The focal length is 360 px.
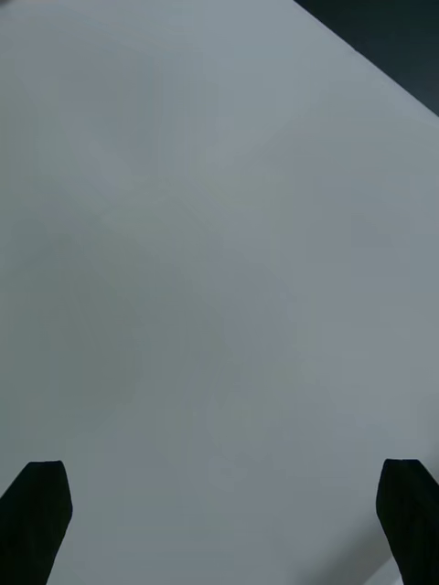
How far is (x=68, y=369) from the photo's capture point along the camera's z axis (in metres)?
0.397

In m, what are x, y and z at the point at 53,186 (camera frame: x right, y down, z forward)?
(-0.215, -0.143, 0.477)

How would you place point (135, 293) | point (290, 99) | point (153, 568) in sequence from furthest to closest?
point (290, 99) → point (135, 293) → point (153, 568)

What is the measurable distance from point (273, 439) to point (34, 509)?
295 millimetres

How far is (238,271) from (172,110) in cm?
25.6

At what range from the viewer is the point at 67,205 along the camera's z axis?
464mm

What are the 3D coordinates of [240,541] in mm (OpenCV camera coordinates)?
(23, 226, 324)

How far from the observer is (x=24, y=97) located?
53.7cm

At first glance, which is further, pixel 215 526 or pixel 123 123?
pixel 123 123

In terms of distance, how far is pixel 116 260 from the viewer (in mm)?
428

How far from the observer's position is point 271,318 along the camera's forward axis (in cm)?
38.1

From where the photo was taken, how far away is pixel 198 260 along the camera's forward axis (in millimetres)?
413

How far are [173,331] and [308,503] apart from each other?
210mm

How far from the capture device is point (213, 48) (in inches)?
20.12

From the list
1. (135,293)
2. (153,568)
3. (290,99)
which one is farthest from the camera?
(290,99)

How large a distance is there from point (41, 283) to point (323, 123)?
0.399 meters

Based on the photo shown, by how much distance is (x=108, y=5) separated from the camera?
0.574 metres

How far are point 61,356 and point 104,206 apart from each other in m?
0.192

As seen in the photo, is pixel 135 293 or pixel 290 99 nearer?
pixel 135 293

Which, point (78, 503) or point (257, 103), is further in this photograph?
point (257, 103)

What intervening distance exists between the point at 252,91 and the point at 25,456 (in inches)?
20.38

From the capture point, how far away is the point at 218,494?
0.338 meters

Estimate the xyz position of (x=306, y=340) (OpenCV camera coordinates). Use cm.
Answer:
(9.4, 4.8, 36.9)
